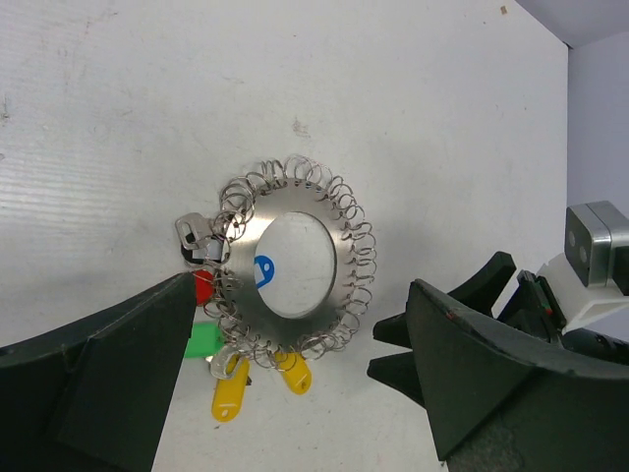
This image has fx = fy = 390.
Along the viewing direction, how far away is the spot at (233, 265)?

About 277 mm.

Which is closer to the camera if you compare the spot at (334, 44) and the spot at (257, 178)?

The spot at (257, 178).

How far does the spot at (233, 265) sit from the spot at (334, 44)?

About 216 mm.

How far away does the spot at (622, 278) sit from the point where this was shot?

About 213 mm.

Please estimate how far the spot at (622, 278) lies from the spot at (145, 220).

About 282 mm.

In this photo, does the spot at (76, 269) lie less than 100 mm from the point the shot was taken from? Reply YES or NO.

NO.

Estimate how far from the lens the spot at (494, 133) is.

About 527 mm.

